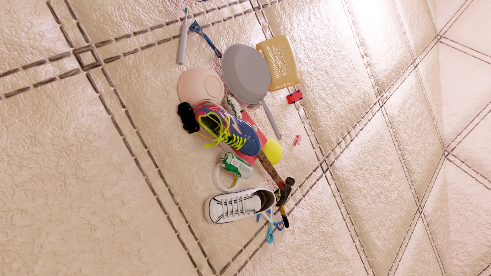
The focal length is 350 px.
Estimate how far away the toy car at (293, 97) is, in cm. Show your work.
Opposite edges: (287, 100), (301, 93)
Physical size ≈ 6.4 cm
Size in pixels = √((301 − 287)² + (100 − 93)²) = 16 px
Depth = focal length × physical size ÷ size in pixels = 350 × 6.4 ÷ 16 = 140.0 cm
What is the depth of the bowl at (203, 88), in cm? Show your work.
Opposite edges: (177, 88), (224, 88)
Physical size ≈ 14.0 cm
Size in pixels = 224 − 177 = 47 px
Depth = focal length × physical size ÷ size in pixels = 350 × 14.0 ÷ 47 = 104.3 cm
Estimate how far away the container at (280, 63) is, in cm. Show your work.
Opposite edges: (271, 38), (285, 87)
Physical size ≈ 18.7 cm
Size in pixels = √((285 − 271)² + (87 − 38)²) = 51 px
Depth = focal length × physical size ÷ size in pixels = 350 × 18.7 ÷ 51 = 128.3 cm
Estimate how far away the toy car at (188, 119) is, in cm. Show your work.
Opposite edges: (181, 102), (194, 132)
Physical size ≈ 9.4 cm
Size in pixels = √((194 − 181)² + (132 − 102)²) = 33 px
Depth = focal length × physical size ÷ size in pixels = 350 × 9.4 ÷ 33 = 99.7 cm
